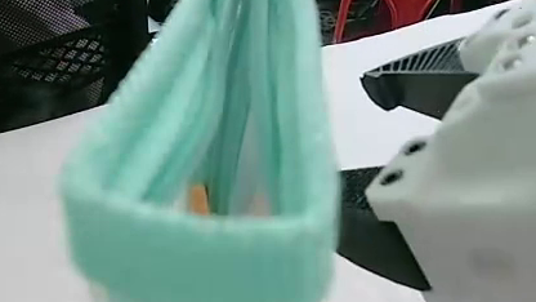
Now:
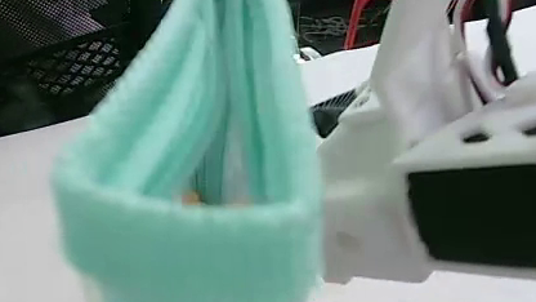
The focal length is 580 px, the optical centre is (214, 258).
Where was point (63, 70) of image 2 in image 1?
[50, 68]
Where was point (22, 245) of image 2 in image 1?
[13, 245]
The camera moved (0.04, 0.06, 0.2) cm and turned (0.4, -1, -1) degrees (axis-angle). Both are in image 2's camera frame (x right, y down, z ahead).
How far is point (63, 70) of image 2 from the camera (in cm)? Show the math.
In image 1: (50, 68)
Lens distortion: small
With the camera's turn undone = (50, 68) rotated by (-0.4, 1, 1) degrees = (65, 71)
Shift in x = 65 − 63 = 2 px, too small to triangulate
Depth ≈ 69.1 cm
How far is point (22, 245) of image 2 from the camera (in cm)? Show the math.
In image 1: (13, 245)
Lens distortion: small
With the camera's turn undone = (13, 245) rotated by (-0.4, 1, 1) degrees = (25, 246)
Shift in x = 25 − 22 = 3 px, too small to triangulate
Depth ≈ 37.4 cm
